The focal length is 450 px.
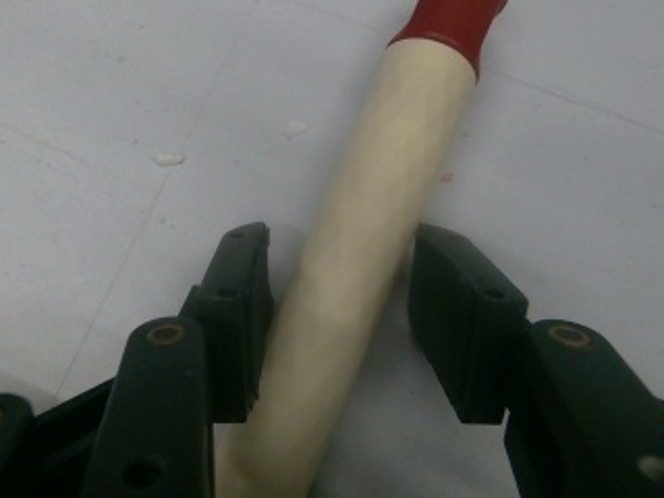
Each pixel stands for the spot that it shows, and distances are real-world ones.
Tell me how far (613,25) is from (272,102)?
9.9 centimetres

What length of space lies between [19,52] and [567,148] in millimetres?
152

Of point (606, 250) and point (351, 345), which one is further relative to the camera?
point (606, 250)

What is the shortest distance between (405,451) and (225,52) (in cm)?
11.3

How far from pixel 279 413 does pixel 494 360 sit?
0.131ft

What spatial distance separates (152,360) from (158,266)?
54 millimetres

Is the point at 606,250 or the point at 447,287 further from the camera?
the point at 606,250

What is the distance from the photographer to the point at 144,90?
119 mm

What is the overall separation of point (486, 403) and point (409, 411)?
3.4 centimetres

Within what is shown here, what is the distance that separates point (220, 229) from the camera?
11.3 cm

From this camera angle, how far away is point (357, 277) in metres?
0.098

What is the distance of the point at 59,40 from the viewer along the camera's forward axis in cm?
12.1

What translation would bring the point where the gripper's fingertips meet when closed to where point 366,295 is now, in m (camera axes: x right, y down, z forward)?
(0.005, 0.003, -0.016)

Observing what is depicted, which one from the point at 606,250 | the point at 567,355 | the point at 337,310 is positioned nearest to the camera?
the point at 567,355

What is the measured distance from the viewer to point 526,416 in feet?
0.216

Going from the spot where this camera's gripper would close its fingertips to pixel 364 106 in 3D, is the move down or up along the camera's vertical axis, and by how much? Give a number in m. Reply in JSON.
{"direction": "up", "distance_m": 0.041}

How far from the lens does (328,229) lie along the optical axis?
101mm

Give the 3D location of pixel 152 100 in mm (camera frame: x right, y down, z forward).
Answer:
(-49, -40, 119)

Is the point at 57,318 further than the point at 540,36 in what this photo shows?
No

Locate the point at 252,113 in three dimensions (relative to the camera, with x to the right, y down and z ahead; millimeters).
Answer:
(-22, -36, 120)

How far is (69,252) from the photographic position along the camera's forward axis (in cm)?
10.9

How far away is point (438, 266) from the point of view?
84 millimetres

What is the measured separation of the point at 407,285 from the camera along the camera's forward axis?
0.343ft

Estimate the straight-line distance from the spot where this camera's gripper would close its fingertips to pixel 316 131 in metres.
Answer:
0.039

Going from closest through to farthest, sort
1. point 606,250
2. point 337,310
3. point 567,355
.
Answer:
point 567,355 < point 337,310 < point 606,250

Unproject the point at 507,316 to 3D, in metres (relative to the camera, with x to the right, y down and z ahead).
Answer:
(0.027, 0.010, 0.071)

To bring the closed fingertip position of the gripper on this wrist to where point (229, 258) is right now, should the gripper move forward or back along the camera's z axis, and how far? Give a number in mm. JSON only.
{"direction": "back", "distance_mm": 32}
